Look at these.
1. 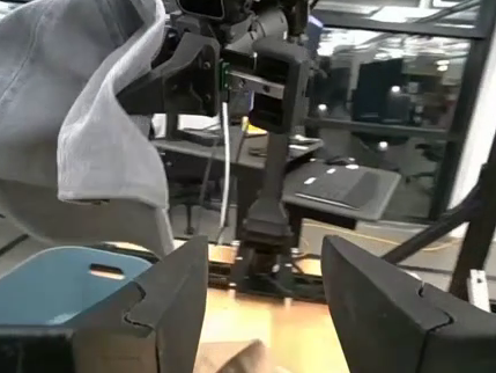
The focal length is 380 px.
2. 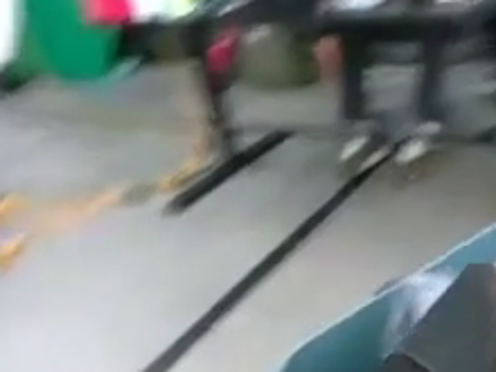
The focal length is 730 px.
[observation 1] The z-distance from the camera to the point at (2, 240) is 2.65 m.
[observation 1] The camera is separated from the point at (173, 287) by 0.07 m.
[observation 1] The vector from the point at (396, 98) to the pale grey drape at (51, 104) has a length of 3.71 m.
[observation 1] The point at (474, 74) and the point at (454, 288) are 3.32 m apart.
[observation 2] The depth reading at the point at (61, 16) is 5.20 m.
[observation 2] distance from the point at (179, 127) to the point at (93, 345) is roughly 1.99 m
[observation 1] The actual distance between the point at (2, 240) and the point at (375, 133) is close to 3.28 m.
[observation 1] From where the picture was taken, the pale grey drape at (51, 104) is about 0.22 m away.
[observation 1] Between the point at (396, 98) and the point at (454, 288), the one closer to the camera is the point at (454, 288).
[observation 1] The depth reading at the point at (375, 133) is 3.59 m.
